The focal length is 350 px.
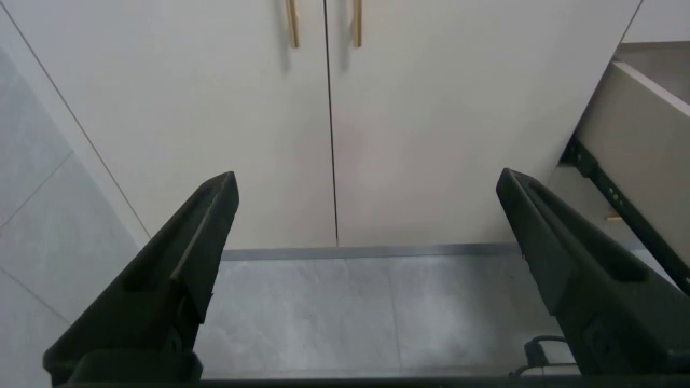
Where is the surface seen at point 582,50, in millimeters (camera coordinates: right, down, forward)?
(345, -212, 503)

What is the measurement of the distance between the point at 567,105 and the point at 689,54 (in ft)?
0.55

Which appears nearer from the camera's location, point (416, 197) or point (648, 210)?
point (648, 210)

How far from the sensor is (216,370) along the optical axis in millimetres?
738

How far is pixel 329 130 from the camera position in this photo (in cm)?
59.1

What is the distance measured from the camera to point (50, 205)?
551mm

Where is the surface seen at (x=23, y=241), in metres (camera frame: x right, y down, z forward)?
(-0.467, 0.066, 0.504)

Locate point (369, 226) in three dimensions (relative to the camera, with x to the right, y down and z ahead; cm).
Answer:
(5.4, 6.6, 77.4)

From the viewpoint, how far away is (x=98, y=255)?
0.66 m

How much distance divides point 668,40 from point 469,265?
592 mm

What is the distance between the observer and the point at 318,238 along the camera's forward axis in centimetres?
79.9

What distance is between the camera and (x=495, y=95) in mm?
551

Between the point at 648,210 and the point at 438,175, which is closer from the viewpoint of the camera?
the point at 648,210

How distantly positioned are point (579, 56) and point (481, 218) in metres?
0.36

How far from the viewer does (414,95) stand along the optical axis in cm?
54.9

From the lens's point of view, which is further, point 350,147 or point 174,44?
point 350,147

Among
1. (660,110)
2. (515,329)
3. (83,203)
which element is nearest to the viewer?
(660,110)

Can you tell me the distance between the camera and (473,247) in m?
0.93

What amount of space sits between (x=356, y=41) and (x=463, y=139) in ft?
0.86

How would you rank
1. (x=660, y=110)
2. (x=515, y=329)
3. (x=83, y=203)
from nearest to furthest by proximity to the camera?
(x=660, y=110), (x=83, y=203), (x=515, y=329)

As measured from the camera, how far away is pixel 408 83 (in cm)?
53.4

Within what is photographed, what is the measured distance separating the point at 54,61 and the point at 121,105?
0.09m

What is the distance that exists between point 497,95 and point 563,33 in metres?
0.11
